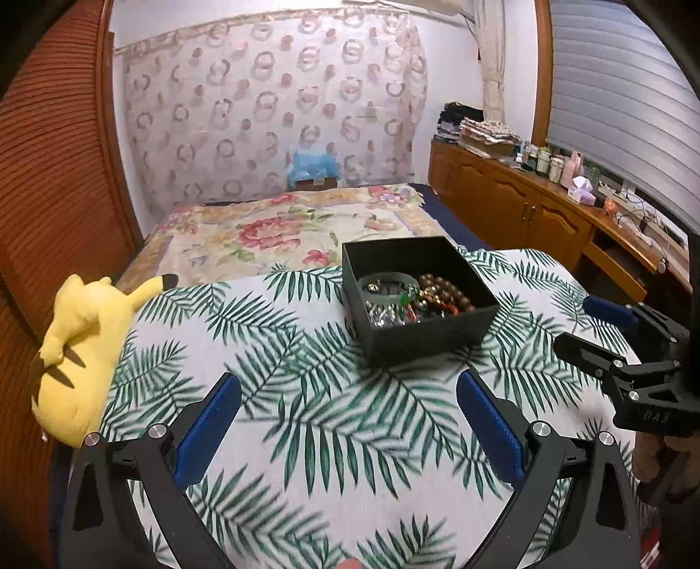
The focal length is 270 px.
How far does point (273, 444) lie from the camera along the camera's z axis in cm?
18.3

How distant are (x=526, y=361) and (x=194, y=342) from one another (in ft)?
1.174

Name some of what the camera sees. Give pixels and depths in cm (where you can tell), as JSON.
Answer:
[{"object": "pale green bangle", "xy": [385, 285]}, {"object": "black box", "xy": [419, 306], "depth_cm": 27.1}, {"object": "table", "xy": [306, 420], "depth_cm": 20.1}, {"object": "floral bedspread", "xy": [285, 231], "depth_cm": 103.7}, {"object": "wooden cabinet", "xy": [525, 215], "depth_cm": 119.7}, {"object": "yellow Pikachu plush", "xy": [83, 345]}]

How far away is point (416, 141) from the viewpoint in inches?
73.95

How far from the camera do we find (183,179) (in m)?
1.605

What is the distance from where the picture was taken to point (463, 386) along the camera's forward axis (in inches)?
4.15

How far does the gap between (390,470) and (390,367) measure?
0.315ft

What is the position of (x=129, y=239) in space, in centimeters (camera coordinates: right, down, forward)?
(-100.8, -27.1, 90.6)

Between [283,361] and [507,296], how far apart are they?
289 millimetres

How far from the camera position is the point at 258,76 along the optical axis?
1302 mm

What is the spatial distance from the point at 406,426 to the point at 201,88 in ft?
7.022

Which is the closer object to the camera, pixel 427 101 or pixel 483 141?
pixel 483 141

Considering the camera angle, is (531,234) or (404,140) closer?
(531,234)

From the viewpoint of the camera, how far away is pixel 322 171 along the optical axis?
5.905ft

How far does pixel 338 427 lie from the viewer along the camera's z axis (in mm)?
197

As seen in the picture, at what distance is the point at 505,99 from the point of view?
137.5cm

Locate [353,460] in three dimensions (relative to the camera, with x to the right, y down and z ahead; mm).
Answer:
(3, 122, 177)

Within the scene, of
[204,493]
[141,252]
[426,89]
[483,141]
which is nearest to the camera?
[204,493]
